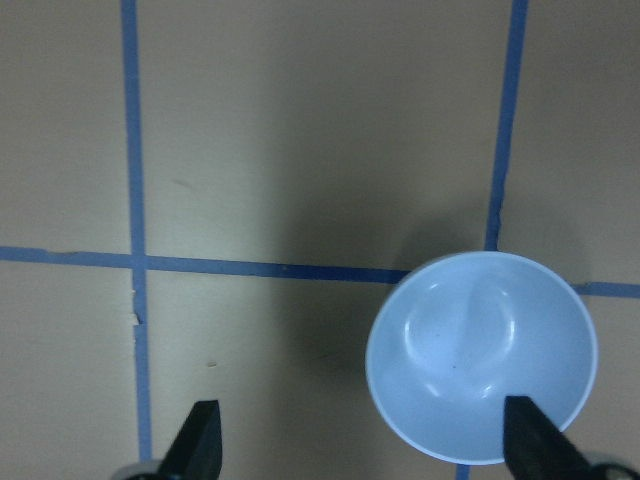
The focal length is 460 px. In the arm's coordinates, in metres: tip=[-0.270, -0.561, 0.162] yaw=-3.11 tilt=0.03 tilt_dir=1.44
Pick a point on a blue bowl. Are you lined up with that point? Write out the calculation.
Blue bowl: pixel (481, 327)
Where the gripper would land: (343, 289)
Error right in the picture ≈ 0.092 m
Error up in the picture ≈ -0.025 m
Picture right, in the arm's axes = (cos(yaw), sin(yaw)) = (cos(-3.11), sin(-3.11)) = (-1.000, -0.032)
Picture up, in the arm's axes = (-sin(yaw), cos(yaw)) = (0.032, -1.000)
Move = error right × picture right + error up × picture up = 0.092 × (-1.000, -0.032) + (-0.025) × (0.032, -1.000) = (-0.093, 0.022) m
Target = tip + move = (-0.270, -0.561) + (-0.093, 0.022) = (-0.363, -0.539) m
Distance to move = √((-0.093)² + 0.022²) = 0.096 m
Lined up (within 0.02 m)? 0.096 ≥ 0.02, so no
